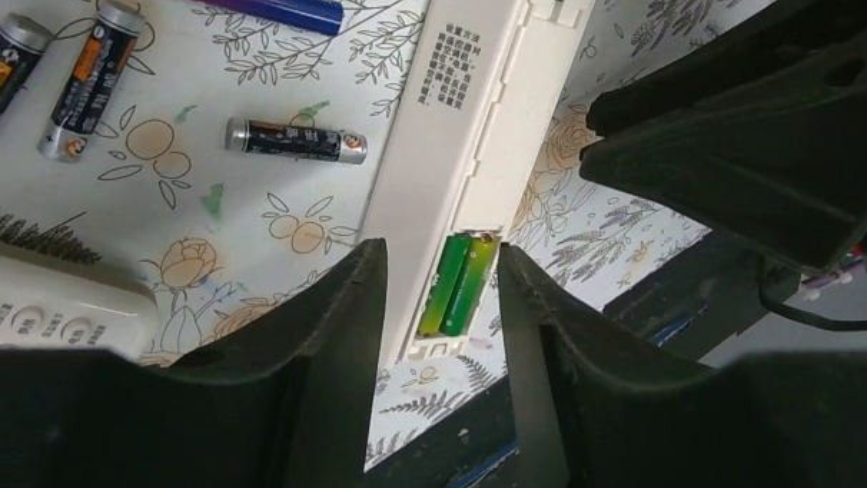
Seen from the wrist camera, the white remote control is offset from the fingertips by 0.100 metres to the left.
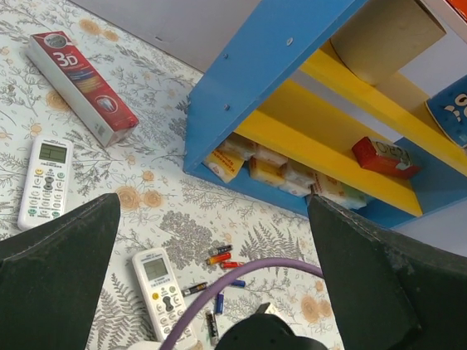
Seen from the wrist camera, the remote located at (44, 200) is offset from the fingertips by 0.205 metres to the left.
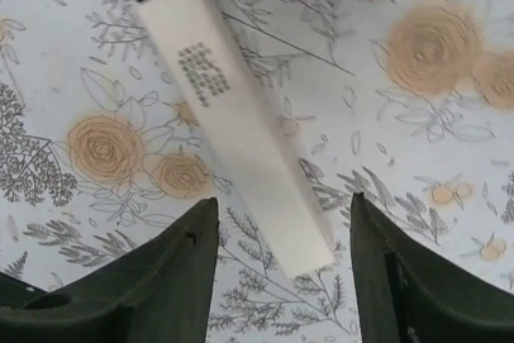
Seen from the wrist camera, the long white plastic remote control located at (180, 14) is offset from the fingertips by 0.044 metres to the left.
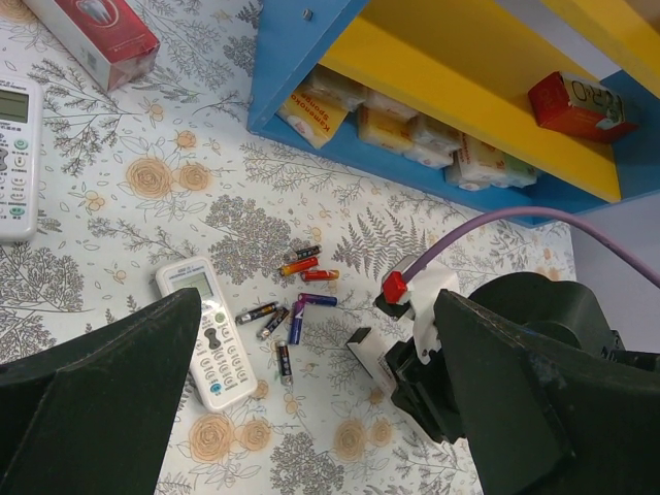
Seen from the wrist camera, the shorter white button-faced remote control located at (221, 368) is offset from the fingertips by 0.084 metres to the left.
